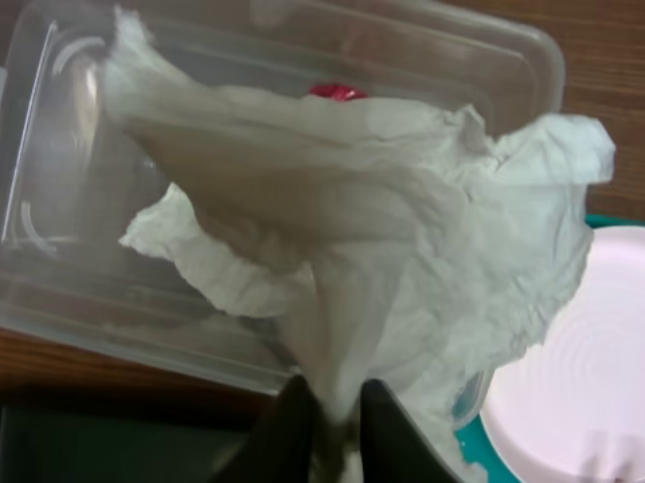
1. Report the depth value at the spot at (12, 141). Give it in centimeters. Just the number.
29.1
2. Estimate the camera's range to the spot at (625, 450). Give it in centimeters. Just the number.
28.1
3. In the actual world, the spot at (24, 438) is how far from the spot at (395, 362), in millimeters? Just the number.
322
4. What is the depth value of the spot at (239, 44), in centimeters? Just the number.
28.6
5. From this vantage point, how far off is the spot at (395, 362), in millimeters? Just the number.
99
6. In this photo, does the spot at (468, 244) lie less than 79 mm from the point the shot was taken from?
No
